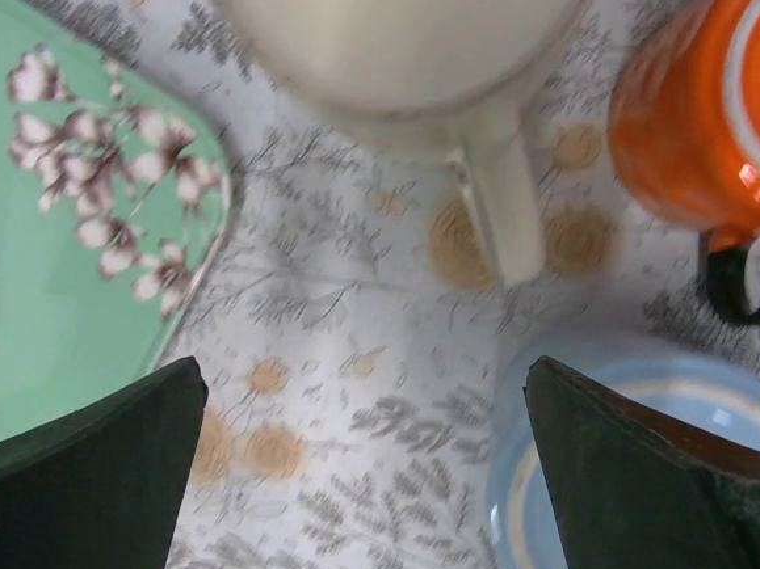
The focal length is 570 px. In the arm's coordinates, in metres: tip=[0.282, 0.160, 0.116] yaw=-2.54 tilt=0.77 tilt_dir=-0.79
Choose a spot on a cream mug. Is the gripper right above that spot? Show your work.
Cream mug: pixel (416, 57)
Going straight down, the gripper lands at: (408, 308)
Offset right in the picture ≈ 0.014 m
Offset up in the picture ≈ 0.077 m
Picture right, in the arm's axes = (cos(yaw), sin(yaw)) = (cos(-2.54), sin(-2.54)) = (-0.824, -0.566)
Picture up, in the arm's axes = (-sin(yaw), cos(yaw)) = (0.566, -0.824)
Move = offset right × picture right + offset up × picture up = 0.014 × (-0.824, -0.566) + 0.077 × (0.566, -0.824) = (0.032, -0.071) m
New position = tip + move = (0.282, 0.160) + (0.032, -0.071) = (0.314, 0.089) m
Distance to move = √(0.032² + (-0.071)²) = 0.078 m
Lined up (within 0.02 m)? 0.078 ≥ 0.02, so no
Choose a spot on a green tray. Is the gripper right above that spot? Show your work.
Green tray: pixel (19, 193)
Going straight down, the gripper lands at: (408, 308)
Offset right in the picture ≈ -0.190 m
Offset up in the picture ≈ 0.055 m
Picture right, in the arm's axes = (cos(yaw), sin(yaw)) = (cos(-2.54), sin(-2.54)) = (-0.824, -0.566)
Picture up, in the arm's axes = (-sin(yaw), cos(yaw)) = (0.566, -0.824)
Move = offset right × picture right + offset up × picture up = -0.190 × (-0.824, -0.566) + 0.055 × (0.566, -0.824) = (0.188, 0.062) m
New position = tip + move = (0.282, 0.160) + (0.188, 0.062) = (0.470, 0.222) m
Distance to move = √(0.188² + 0.062²) = 0.198 m
Lined up (within 0.02 m)? 0.198 ≥ 0.02, so no
